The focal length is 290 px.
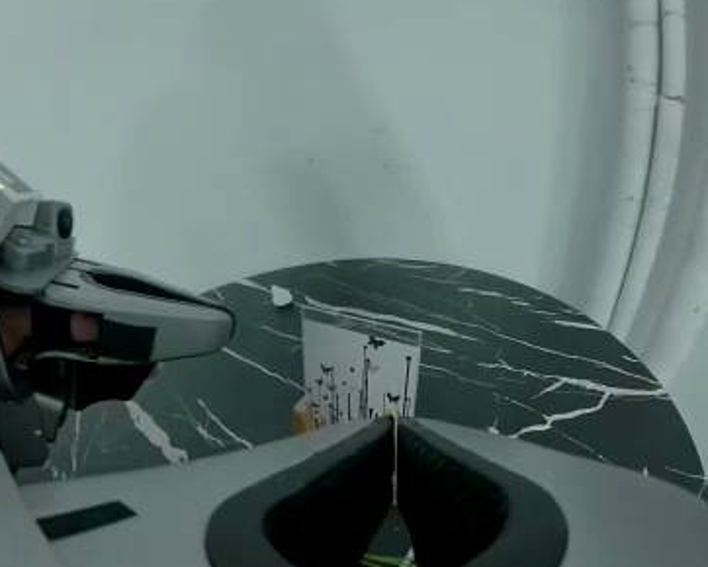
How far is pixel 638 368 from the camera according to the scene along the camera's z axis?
0.850 ft

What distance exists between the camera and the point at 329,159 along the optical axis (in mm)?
588

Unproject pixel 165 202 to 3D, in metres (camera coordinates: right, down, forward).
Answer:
(-0.401, -0.167, 0.572)

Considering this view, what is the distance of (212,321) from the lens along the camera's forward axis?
15.7cm

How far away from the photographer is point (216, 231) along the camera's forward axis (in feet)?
2.015

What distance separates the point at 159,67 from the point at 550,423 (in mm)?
834

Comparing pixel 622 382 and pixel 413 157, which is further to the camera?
pixel 413 157

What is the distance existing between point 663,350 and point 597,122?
0.598 meters

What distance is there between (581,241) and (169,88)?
107.4 cm

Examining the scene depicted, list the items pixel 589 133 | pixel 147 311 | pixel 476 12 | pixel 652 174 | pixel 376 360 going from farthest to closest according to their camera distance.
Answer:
pixel 589 133, pixel 476 12, pixel 652 174, pixel 376 360, pixel 147 311

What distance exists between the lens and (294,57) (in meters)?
0.496

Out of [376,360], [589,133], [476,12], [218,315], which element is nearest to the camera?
[218,315]

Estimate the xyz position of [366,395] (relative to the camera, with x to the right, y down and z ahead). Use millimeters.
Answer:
(8, 79, 201)

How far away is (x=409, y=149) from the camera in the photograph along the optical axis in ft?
1.953

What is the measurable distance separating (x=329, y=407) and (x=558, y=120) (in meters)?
0.835

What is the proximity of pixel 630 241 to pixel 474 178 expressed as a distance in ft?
1.211

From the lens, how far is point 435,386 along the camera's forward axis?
30.8 cm

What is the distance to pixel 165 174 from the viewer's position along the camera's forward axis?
0.551 m

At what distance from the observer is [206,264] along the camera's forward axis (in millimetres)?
639

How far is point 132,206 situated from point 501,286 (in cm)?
76.8

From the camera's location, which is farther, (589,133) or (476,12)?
(589,133)

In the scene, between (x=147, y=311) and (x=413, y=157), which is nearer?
(x=147, y=311)

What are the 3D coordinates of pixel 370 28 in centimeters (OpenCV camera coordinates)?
(1.7, -51.3, 48.4)
